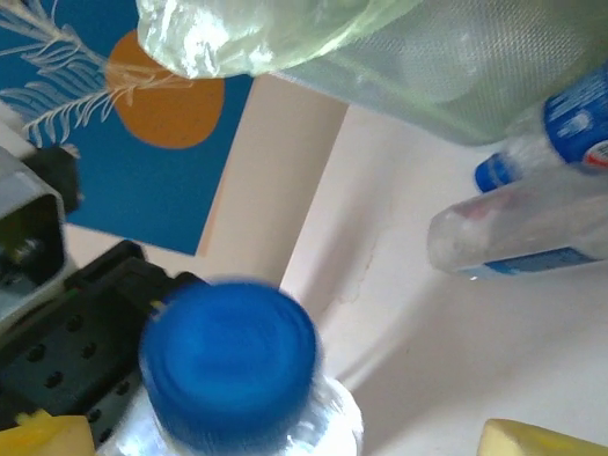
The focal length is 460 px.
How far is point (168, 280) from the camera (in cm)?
17.7
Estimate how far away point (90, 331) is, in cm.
16.8
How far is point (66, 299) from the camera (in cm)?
16.7
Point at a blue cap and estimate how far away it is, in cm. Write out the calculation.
Location: (493, 174)
Opposite edges: (476, 181), (508, 165)
Size in the image = √((508 − 476)² + (181 − 165)²) = 36 px
True size ≈ 2.5 cm
Distance = focal length × true size ÷ size in the image = 460 × 2.5 ÷ 36 = 31.9 cm
